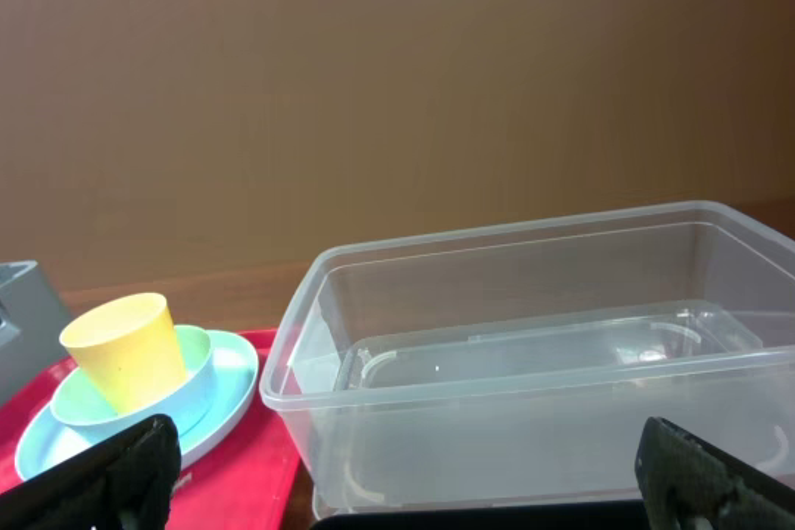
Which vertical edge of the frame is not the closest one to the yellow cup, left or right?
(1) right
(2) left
(1)
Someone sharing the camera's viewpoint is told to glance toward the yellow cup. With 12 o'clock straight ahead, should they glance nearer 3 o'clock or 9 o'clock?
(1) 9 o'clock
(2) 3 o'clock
(1)
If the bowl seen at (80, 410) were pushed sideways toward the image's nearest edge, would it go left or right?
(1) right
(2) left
(2)
